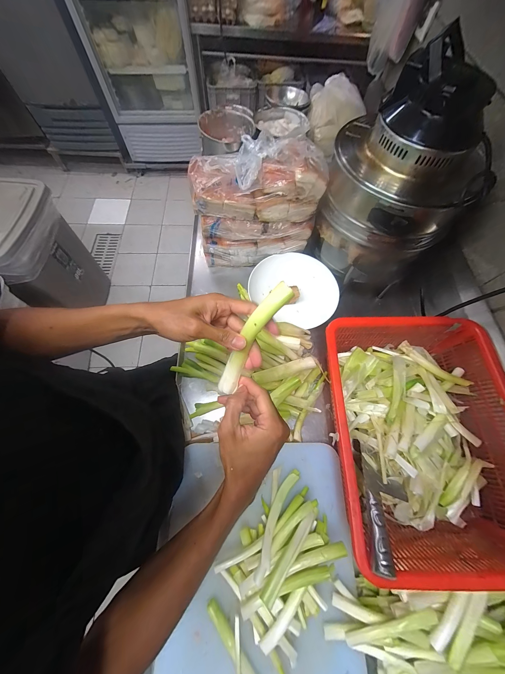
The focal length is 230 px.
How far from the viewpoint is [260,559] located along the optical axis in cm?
39.2

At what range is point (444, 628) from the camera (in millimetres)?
341

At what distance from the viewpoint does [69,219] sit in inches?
74.59

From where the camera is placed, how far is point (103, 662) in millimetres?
231

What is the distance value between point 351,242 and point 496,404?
473 millimetres

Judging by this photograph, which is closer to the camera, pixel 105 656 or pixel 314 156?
pixel 105 656

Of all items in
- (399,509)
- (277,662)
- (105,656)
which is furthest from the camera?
(399,509)

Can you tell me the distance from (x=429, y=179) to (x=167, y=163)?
2.33 meters

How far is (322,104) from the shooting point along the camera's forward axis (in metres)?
0.83

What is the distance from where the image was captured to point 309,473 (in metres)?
0.47

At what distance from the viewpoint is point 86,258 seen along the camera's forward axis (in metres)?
1.26

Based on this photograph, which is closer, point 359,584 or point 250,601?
point 250,601

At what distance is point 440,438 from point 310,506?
0.29 m

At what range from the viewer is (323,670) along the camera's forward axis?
38.0 cm

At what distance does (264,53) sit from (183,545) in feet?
9.02

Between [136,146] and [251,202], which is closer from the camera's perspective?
[251,202]

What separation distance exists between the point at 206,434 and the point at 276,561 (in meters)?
0.25

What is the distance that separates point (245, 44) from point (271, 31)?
0.20 m

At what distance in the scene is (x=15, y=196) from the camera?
107.6 centimetres

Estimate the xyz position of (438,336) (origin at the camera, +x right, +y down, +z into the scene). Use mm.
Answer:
(439, 0, 536)

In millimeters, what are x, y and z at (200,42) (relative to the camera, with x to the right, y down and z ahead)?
(-363, -2049, 1577)

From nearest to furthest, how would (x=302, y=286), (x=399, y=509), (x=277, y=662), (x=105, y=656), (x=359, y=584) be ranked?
(x=105, y=656)
(x=277, y=662)
(x=359, y=584)
(x=399, y=509)
(x=302, y=286)

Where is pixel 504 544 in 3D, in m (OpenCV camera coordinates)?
(0.444, 0.365, 0.398)
